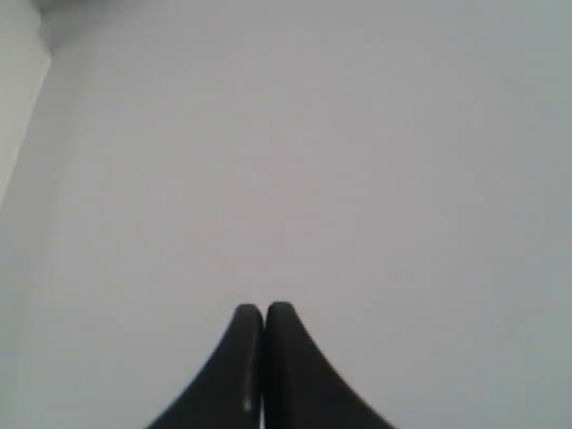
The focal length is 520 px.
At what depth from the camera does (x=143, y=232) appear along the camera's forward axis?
0.49 m

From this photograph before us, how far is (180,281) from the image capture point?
1.479 ft

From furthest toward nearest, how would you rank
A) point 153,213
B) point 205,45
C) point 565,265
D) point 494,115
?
point 205,45 > point 153,213 > point 494,115 > point 565,265

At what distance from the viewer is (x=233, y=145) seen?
50.8 cm

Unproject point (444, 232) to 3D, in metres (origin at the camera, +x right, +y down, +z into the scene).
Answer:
(0.114, 0.013, 0.386)

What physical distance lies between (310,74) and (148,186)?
0.20 metres

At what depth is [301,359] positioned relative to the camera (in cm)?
9.0

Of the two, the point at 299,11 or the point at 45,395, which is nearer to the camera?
the point at 45,395

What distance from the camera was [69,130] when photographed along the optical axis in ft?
2.04

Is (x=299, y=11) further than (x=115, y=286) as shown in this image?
Yes

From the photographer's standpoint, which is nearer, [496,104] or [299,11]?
[496,104]

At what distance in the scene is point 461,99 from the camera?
1.434 ft

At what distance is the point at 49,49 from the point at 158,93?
262 mm

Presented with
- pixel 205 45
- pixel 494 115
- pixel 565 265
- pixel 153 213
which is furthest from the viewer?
pixel 205 45

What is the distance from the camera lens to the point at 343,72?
50.2cm

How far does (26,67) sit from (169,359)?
49.8 cm

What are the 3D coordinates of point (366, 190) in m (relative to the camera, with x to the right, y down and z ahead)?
(0.065, -0.019, 0.427)

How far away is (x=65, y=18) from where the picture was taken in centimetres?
76.4

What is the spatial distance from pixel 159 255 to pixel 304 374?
0.41 metres

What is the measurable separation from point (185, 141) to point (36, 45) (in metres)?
0.36

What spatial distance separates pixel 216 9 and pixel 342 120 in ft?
0.88

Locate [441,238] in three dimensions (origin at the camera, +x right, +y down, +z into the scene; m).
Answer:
(0.111, 0.017, 0.385)

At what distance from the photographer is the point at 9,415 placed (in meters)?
0.45
